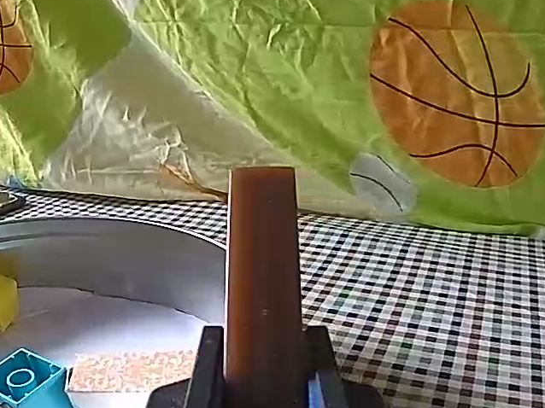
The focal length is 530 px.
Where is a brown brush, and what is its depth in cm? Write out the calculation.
Location: (264, 387)
Edge pixels: (225, 390), (306, 390)
Apparent size = 306 − 225 = 81 px
Actual size ≈ 1.6 cm
Distance from the camera = focal length × actual size / apparent size = 530 × 1.6 / 81 = 10.5 cm
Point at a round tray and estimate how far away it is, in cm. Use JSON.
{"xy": [117, 251], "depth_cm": 33.8}
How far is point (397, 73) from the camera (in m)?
0.420
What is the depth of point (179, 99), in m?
0.517
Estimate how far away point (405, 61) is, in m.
0.415
